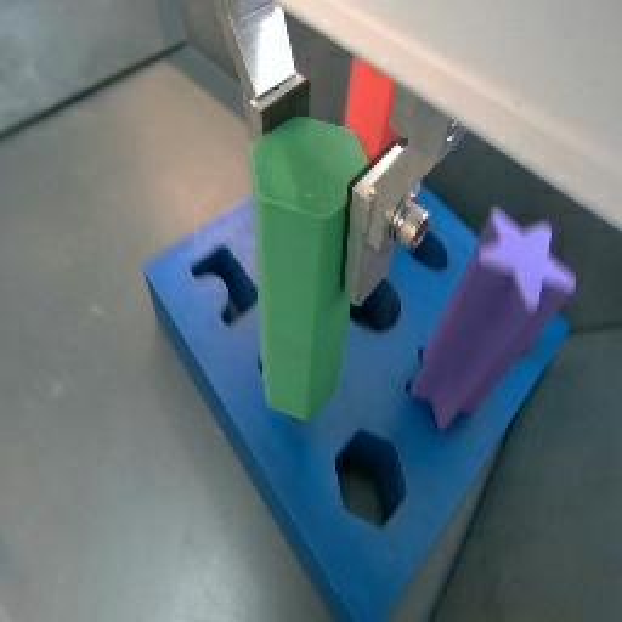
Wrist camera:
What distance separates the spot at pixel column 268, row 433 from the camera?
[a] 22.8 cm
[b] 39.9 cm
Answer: [a] 22.8 cm
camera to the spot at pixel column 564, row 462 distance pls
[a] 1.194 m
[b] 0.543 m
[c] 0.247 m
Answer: [c] 0.247 m
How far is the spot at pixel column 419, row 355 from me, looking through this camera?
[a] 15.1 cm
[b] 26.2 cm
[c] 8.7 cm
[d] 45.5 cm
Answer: [b] 26.2 cm
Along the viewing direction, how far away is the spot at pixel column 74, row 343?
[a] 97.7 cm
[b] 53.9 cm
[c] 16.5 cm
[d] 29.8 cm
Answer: [d] 29.8 cm
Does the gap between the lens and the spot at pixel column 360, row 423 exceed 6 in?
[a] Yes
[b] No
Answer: [a] Yes
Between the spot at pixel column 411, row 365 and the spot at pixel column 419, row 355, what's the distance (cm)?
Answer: 0.9 cm
